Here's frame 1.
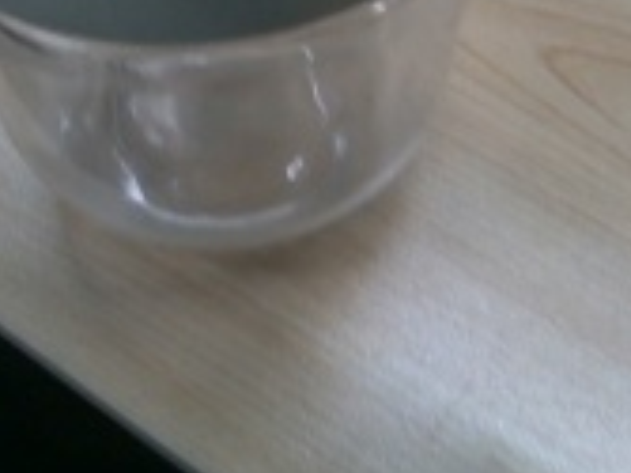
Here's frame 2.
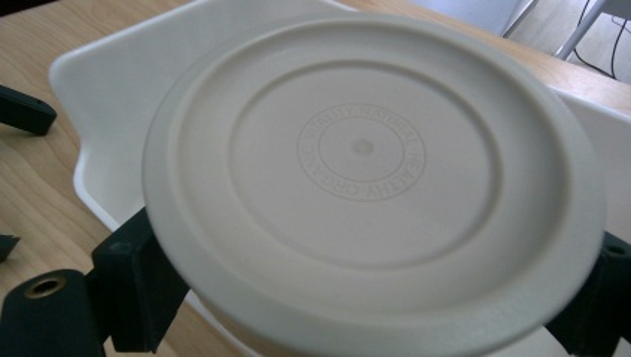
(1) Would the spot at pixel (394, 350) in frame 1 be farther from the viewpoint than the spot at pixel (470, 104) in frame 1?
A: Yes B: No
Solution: B
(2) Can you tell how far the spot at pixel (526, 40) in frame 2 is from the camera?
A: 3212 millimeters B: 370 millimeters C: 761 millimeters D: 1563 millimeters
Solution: D
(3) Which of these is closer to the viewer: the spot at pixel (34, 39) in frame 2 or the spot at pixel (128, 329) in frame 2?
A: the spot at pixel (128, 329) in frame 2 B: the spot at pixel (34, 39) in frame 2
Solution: A
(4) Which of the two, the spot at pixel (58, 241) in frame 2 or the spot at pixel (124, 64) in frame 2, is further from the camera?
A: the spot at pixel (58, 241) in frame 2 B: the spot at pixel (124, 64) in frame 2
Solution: A
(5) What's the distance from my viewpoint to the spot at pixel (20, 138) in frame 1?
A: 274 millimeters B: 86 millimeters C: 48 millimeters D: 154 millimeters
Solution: D
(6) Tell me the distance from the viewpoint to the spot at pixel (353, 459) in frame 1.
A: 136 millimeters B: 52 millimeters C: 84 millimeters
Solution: A
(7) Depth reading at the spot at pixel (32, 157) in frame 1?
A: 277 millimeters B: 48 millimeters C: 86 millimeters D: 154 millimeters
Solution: D
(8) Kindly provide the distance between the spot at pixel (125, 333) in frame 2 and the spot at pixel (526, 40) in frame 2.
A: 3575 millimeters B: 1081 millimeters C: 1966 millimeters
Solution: C
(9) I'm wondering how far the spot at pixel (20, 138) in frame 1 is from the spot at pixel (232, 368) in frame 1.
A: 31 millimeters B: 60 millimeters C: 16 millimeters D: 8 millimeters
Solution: B
